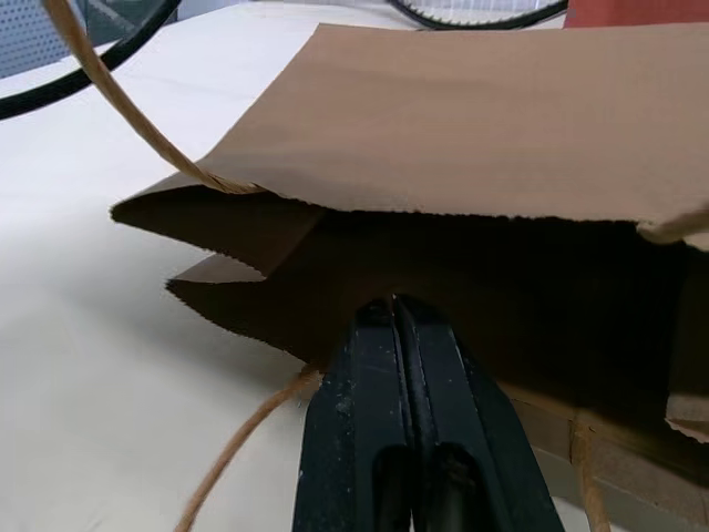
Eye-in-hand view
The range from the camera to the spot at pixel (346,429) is 6.2 centimeters.
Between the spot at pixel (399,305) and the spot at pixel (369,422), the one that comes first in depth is the spot at pixel (369,422).
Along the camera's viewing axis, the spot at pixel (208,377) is 15.5 centimeters out.
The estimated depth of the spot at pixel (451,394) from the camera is 6.5 centimeters.
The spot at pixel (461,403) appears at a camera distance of 6.4 centimeters.
